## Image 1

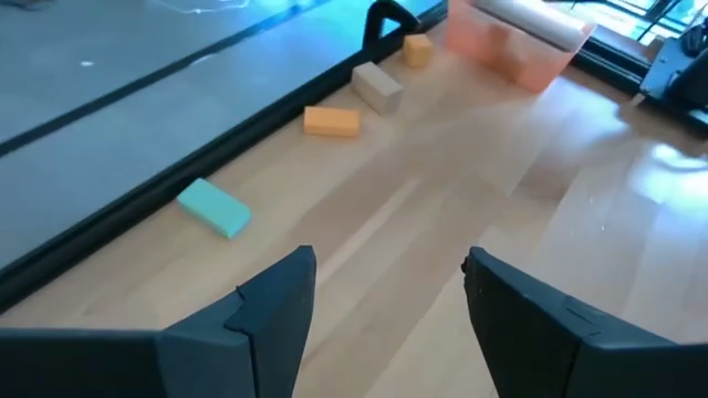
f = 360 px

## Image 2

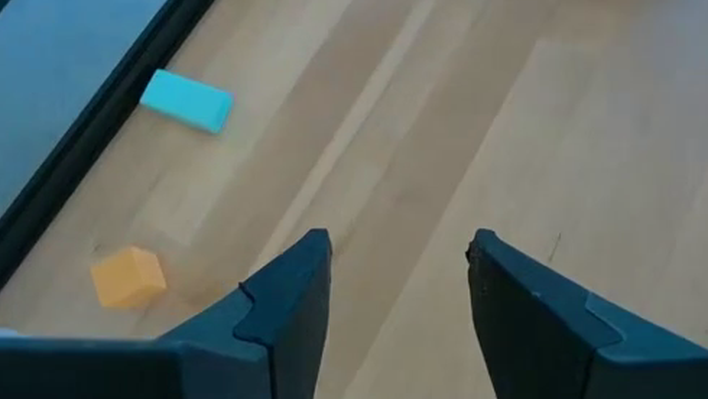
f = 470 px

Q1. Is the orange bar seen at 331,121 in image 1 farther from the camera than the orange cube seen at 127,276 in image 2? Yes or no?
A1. Yes

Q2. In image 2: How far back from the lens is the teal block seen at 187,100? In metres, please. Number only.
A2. 0.343

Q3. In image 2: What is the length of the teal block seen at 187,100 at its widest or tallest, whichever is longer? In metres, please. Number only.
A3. 0.066

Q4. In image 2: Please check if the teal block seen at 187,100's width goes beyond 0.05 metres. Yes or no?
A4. No

